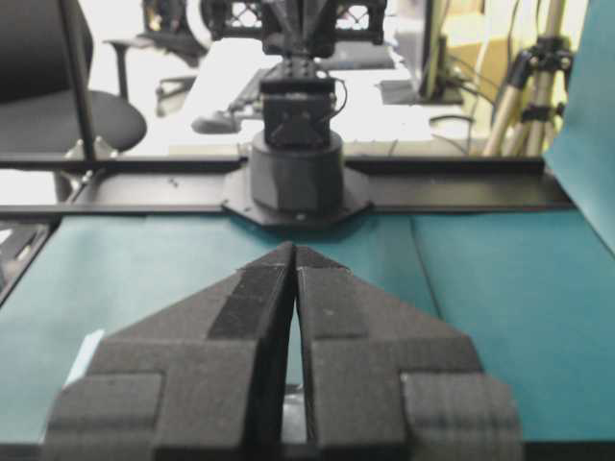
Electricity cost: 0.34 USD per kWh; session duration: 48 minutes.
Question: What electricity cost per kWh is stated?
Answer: The stated electricity cost is 0.34 USD per kWh.

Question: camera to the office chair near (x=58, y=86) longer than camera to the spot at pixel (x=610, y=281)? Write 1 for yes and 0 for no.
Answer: 1

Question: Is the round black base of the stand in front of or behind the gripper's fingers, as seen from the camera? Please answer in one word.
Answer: Behind

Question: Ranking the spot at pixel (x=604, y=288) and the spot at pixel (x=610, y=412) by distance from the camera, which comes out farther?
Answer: The spot at pixel (x=604, y=288)

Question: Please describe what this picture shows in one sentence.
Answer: The picture shows two dark gripper fingers above a teal surface, with a black cylindrical mount on a dark rail beyond them and an office-like area with a dark chair in the background.

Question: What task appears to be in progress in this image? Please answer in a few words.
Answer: No clear task is evident

